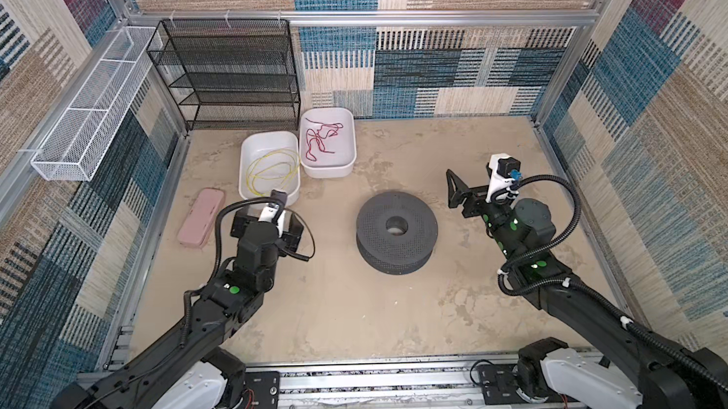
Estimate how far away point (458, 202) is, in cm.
73.6
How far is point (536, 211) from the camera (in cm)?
61.5
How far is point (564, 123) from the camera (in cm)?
116.3
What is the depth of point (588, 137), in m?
1.04
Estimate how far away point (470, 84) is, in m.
1.19
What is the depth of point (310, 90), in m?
1.19
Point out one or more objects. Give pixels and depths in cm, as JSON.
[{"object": "black wire mesh shelf", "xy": [222, 74], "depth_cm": 112.2}, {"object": "pink eraser block", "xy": [206, 207], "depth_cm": 99.7}]
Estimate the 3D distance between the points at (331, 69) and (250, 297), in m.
0.73
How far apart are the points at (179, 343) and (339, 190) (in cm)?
61.4
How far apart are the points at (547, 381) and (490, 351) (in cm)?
17.4
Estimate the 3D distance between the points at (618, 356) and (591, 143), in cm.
70.4
